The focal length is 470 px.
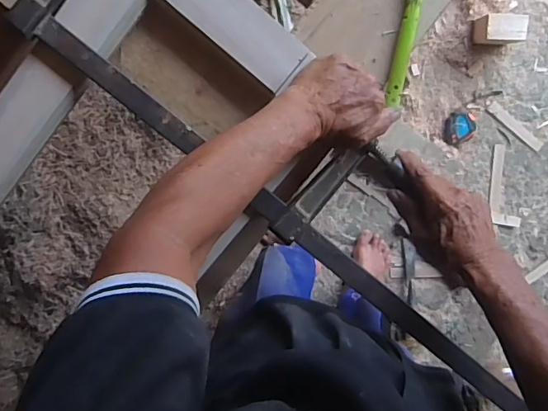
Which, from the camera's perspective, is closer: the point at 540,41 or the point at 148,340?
the point at 148,340

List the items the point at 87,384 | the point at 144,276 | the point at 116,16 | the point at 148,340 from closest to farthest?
1. the point at 87,384
2. the point at 148,340
3. the point at 144,276
4. the point at 116,16

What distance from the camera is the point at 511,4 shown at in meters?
1.206

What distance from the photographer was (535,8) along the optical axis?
1.205 meters

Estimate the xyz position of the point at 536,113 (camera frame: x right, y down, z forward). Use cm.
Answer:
(69.9, -24.6, 125.0)

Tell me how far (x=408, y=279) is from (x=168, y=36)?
1014 millimetres

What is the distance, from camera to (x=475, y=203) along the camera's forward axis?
1.718 ft

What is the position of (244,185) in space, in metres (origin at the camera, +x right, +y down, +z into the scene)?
(-0.025, -0.018, 0.401)

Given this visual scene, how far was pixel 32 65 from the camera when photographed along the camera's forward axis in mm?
532

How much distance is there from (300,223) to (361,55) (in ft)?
0.774

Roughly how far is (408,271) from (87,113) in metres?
0.945

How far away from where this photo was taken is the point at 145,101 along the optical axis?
0.525 m

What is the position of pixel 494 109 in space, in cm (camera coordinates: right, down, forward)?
(59.0, -25.9, 125.5)

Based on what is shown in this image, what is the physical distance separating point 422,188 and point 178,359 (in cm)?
35.3

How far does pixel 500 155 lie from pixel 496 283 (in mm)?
896

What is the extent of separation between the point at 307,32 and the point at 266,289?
1.295 ft

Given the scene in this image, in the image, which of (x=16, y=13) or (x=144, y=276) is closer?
(x=144, y=276)

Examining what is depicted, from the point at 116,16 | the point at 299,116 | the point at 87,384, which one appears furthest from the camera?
the point at 116,16

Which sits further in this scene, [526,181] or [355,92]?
[526,181]

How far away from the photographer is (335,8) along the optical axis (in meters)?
0.592

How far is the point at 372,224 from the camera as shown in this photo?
51.79 inches

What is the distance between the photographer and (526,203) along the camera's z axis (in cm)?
128.7

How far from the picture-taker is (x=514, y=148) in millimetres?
1268
